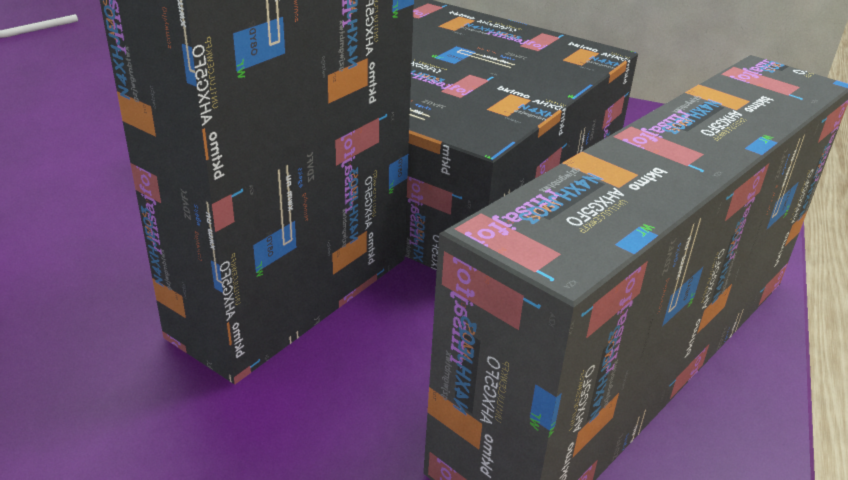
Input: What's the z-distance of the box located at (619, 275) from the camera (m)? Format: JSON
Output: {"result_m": 0.184}
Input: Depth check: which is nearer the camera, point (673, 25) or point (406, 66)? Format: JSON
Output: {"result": "point (406, 66)"}
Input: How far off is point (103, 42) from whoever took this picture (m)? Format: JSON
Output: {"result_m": 0.527}
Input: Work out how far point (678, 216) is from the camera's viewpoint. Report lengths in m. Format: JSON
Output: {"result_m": 0.203}
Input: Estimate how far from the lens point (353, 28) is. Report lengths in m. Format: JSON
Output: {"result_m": 0.253}
